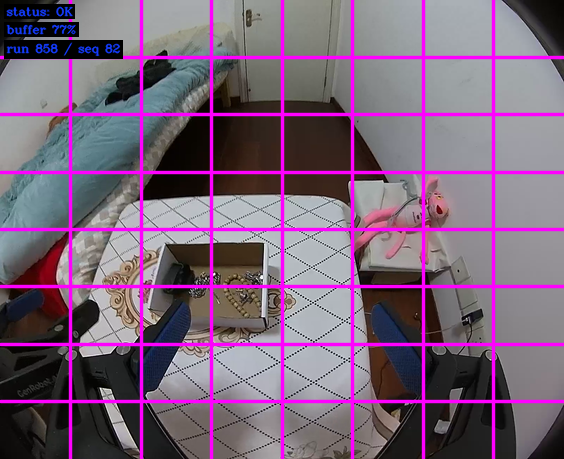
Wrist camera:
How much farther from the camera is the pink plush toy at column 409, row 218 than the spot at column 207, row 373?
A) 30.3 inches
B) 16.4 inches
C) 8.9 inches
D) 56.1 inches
B
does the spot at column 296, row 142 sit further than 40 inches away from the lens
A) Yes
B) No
A
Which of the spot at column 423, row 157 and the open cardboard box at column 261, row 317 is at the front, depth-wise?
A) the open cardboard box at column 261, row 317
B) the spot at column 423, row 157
A
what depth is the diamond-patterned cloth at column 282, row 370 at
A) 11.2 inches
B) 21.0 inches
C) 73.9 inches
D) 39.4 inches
A
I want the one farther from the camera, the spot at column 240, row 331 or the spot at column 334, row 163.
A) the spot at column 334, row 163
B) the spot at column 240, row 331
A
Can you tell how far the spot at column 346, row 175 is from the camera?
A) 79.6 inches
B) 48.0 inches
B
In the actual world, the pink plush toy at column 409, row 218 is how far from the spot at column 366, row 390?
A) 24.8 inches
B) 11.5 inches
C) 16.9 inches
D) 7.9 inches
A
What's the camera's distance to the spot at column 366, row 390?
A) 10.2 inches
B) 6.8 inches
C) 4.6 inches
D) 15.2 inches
A
